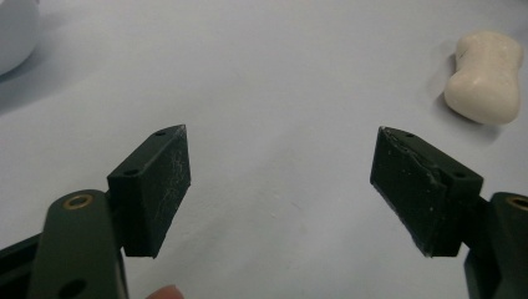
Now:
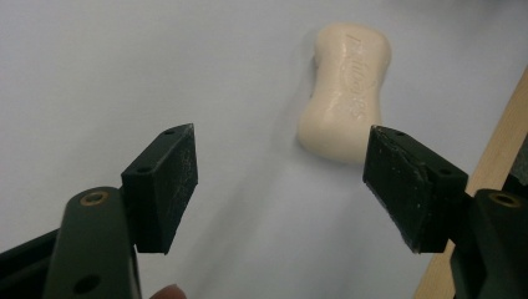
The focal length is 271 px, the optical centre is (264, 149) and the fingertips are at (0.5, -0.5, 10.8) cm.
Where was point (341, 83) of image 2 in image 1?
[490, 61]
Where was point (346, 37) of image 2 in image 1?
[492, 37]
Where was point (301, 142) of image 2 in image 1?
[447, 99]
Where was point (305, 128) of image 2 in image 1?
[454, 87]
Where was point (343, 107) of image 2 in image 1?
[492, 75]
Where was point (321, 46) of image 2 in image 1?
[469, 41]
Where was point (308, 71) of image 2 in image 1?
[446, 63]
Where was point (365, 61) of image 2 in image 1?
[507, 53]
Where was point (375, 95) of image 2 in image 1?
[515, 74]
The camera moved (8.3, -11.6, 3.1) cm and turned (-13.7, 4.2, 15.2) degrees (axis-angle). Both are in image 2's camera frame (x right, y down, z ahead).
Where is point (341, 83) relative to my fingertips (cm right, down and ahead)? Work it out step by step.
Match in image 1: (490, 61)
Lens distortion: small
Corrected for the turn = (490, 61) rotated by (13.7, -4.2, -15.2) degrees = (445, -72)
Disparity in y = -72 − 83 = -155 px
Pixels from centre = -72 − 149 = -221 px
Depth = (focal length × move down − pixels from centre × move ahead) / disparity = (271 × (-11.6) − (-221) × 3.1) / (-155) = (-3143.6 − (-685.1)) / (-155) = -2458.5 / (-155) = 15.9 cm
Right of the camera = (x − centre x) × depth / focal length = (341 − 264) × 15.9 / 271 = 4.5 cm
Down from the camera = (y − centre y) × depth / focal length = (83 − 149) × 15.9 / 271 = -3.9 cm
From the fingertips = (right, down, depth) − fingertips = (4.5, -3.9, 15.9) − (0.5, -0.5, 10.8) = (4.0, -3.4, 5.1) cm
Would closing now pinch that exact spot? no
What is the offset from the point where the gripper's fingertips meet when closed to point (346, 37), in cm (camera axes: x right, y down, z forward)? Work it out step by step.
Match in image 1: (492, 37)
Lens distortion: small
Corrected for the turn = (492, 37) rotated by (13.7, -4.2, -15.2) degrees = (445, -102)
Disparity in y = -102 − 37 = -139 px
Pixels from centre = -102 − 149 = -251 px
Depth = (focal length × move down − pixels from centre × move ahead) / disparity = (271 × (-11.6) − (-251) × 3.1) / (-139) = (-3143.6 − (-778.1)) / (-139) = -2365.5 / (-139) = 17.0 cm
Right of the camera = (x − centre x) × depth / focal length = (346 − 264) × 17.0 / 271 = 5.1 cm
Down from the camera = (y − centre y) × depth / focal length = (37 − 149) × 17.0 / 271 = -7.0 cm
From the fingertips = (right, down, depth) − fingertips = (5.1, -7.0, 17.0) − (0.5, -0.5, 10.8) = (4.6, -6.5, 6.2) cm
Would closing now pinch that exact spot? no
